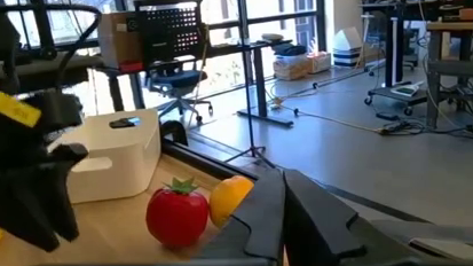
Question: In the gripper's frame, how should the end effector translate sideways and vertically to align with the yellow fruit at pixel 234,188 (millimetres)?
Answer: The alignment correction needed for the yellow fruit at pixel 234,188 in the tool frame is 31 millimeters left and 162 millimeters down.

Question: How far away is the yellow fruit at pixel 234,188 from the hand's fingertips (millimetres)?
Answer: Close to 317 millimeters.

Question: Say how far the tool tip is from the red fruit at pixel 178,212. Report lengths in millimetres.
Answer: The fingertips are 299 millimeters from the red fruit at pixel 178,212.

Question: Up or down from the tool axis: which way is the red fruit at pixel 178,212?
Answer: For pointing at the red fruit at pixel 178,212, the required vertical shift in the tool frame is down.

